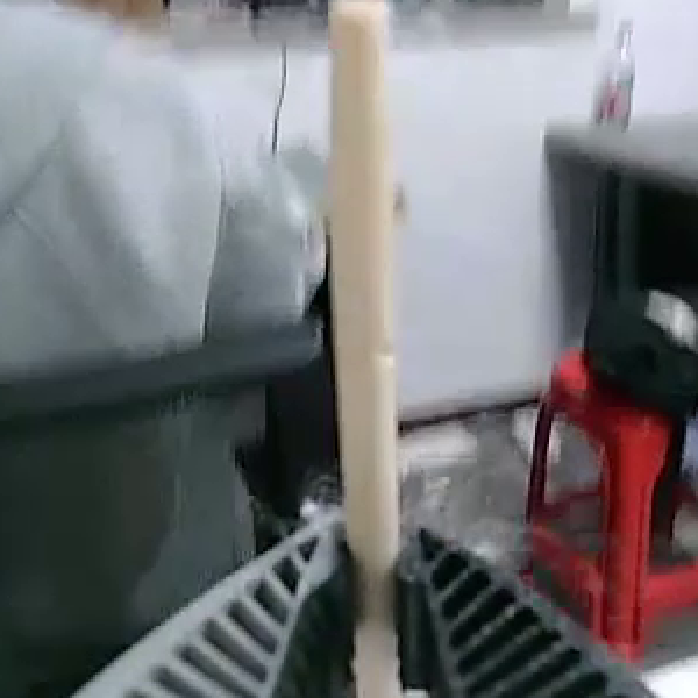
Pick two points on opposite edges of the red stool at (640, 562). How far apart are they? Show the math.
Physical size ≈ 38.6 cm
Endpoints: (640, 408), (640, 657)
Apparent size = 657 − 408 = 249 px
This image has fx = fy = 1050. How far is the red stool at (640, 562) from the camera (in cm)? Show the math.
Distance = focal length × physical size / apparent size = 1050 × 38.6 / 249 = 162.8 cm
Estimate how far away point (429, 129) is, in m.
2.032
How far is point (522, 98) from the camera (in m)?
2.076
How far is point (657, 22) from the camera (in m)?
2.294
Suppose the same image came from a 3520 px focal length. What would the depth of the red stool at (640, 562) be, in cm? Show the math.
Distance = focal length × physical size / apparent size = 3520 × 38.6 / 249 = 545.7 cm
